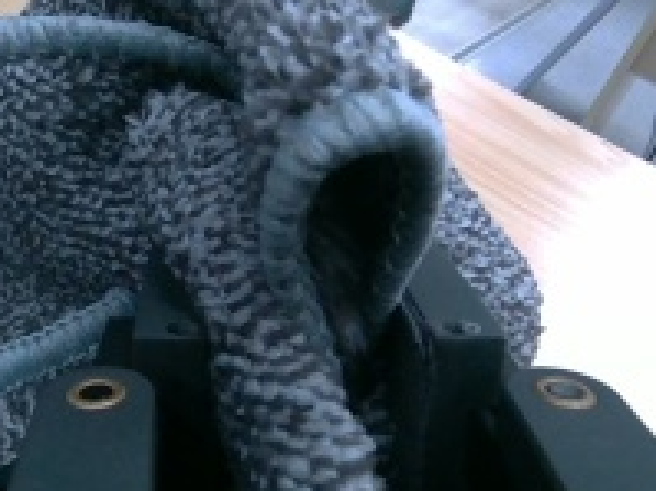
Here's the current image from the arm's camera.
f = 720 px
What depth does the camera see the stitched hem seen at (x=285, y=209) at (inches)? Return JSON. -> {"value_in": 3}
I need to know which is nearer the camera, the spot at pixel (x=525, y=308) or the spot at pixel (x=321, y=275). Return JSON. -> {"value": "spot at pixel (x=321, y=275)"}
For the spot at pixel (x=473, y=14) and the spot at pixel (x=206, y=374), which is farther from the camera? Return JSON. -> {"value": "spot at pixel (x=473, y=14)"}
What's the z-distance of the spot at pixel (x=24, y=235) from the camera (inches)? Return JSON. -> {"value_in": 4}
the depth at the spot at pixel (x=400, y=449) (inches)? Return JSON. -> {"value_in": 3}
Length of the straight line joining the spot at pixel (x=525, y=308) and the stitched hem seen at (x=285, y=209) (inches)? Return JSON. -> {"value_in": 2}
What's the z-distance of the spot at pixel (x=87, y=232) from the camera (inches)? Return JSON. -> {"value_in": 4}
